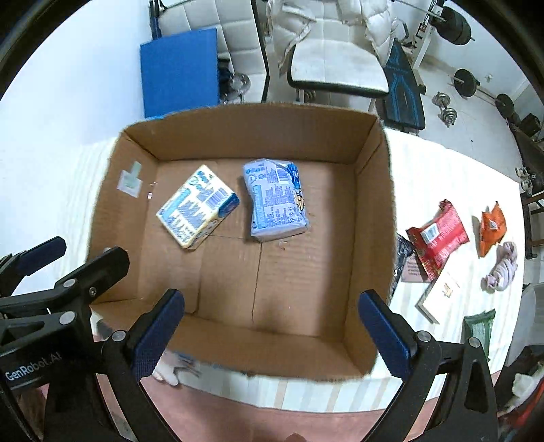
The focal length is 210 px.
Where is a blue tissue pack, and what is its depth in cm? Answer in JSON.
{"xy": [275, 201], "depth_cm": 23.5}
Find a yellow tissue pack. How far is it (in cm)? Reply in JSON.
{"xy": [197, 211], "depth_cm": 23.9}
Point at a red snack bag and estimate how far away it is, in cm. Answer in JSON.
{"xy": [437, 235], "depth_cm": 22.1}
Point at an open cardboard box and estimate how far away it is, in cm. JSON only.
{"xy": [371, 218], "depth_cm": 20.2}
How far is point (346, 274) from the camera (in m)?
0.248
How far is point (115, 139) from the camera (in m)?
0.357
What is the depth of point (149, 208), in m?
0.301
